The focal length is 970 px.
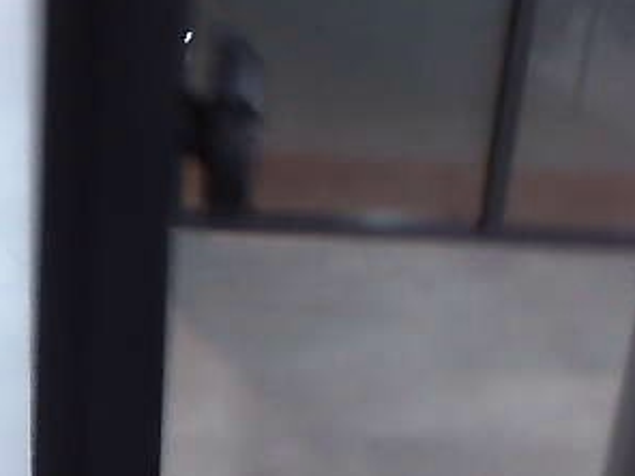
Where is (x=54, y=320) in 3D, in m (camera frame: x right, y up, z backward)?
(-0.072, -0.023, -0.265)

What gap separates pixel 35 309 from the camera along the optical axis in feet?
0.870

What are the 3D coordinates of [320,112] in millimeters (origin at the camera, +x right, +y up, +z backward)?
(9, 374, -2914)

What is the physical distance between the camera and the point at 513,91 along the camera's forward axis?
290.8 centimetres

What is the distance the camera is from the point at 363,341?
2.450 m

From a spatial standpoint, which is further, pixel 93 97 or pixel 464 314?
pixel 464 314

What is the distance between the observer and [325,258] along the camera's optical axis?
2.938 metres

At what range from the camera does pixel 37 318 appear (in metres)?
0.266

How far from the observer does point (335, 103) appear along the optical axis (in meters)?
2.905

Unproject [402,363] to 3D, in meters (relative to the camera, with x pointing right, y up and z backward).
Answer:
(0.204, -0.303, -2.354)

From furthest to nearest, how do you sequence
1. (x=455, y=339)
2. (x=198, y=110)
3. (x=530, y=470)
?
(x=455, y=339), (x=530, y=470), (x=198, y=110)

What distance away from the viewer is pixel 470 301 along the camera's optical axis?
8.977 feet

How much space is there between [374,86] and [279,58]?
291 mm

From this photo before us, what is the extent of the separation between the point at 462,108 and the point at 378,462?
1326 millimetres

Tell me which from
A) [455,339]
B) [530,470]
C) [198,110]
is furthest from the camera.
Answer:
[455,339]

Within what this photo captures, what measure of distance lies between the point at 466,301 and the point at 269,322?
1.936ft

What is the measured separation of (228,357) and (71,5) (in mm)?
2101

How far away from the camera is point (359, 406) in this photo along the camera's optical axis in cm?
215.1

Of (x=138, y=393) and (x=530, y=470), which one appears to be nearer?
(x=138, y=393)

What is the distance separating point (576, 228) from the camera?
3089 millimetres

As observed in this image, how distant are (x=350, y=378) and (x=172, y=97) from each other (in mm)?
2070

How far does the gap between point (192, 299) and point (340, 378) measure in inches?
21.28

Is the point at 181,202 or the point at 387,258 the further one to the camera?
the point at 387,258
